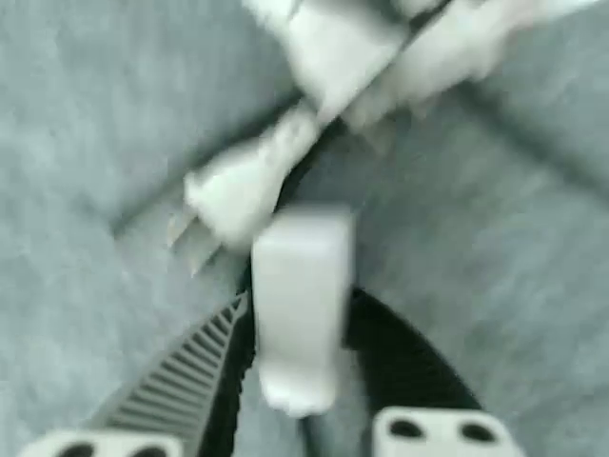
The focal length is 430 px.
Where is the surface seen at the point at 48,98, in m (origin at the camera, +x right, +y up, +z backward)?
(-0.069, 0.035, -0.118)

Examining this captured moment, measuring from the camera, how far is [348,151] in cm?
12.5

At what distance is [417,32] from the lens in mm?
116

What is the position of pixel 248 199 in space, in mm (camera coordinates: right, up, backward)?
(-14, 7, -114)

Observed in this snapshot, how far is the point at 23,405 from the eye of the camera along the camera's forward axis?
5.42 inches

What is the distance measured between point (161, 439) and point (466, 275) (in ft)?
0.329

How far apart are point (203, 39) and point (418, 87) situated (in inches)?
2.38

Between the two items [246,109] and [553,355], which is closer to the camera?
[246,109]

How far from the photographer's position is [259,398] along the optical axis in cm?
14.1

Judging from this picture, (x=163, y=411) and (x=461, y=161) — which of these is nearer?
(x=163, y=411)

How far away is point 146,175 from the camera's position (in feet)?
0.405

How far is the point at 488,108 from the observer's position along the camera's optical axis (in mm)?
124

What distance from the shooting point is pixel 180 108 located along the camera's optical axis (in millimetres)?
120

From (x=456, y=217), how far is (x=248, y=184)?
0.208 ft

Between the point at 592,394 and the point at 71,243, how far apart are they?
0.176m

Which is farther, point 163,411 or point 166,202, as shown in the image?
point 166,202

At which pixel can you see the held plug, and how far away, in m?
(297, 305), 0.110 m

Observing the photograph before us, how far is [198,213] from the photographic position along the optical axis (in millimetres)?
126
